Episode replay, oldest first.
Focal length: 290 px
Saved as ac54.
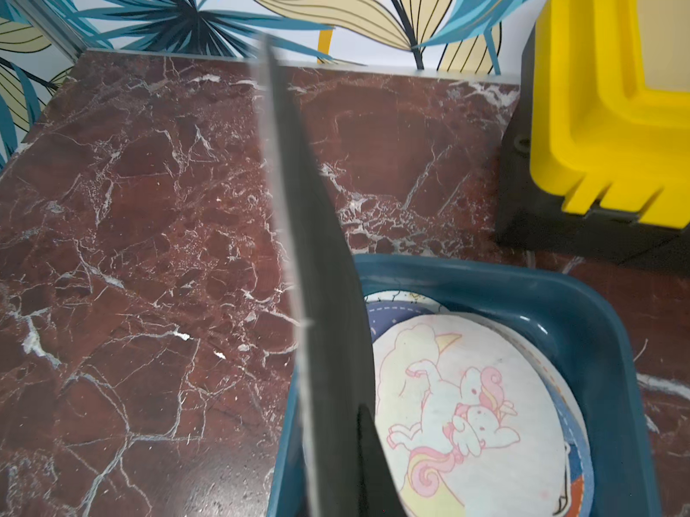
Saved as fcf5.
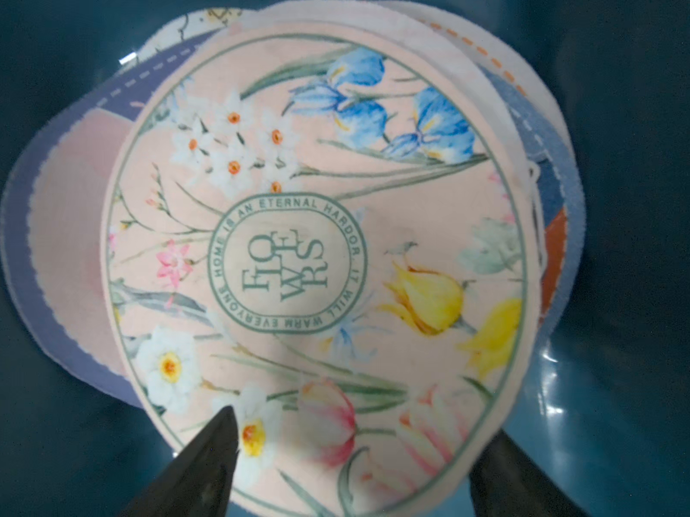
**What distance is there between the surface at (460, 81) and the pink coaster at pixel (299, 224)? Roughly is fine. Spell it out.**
eight centimetres

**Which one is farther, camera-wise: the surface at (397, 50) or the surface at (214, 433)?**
the surface at (397, 50)

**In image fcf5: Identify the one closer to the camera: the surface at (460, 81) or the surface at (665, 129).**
the surface at (665, 129)

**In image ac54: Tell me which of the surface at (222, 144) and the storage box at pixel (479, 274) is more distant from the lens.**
the surface at (222, 144)

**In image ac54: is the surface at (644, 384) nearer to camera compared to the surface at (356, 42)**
yes

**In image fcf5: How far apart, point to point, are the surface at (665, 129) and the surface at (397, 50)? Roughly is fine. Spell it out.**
nine centimetres

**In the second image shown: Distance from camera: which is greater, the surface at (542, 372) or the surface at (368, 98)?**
the surface at (542, 372)

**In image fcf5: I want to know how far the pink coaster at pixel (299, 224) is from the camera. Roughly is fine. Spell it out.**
eleven centimetres

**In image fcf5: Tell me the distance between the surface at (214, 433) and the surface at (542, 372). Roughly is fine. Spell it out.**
fifteen centimetres

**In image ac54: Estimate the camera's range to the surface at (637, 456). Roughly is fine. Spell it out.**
nineteen centimetres

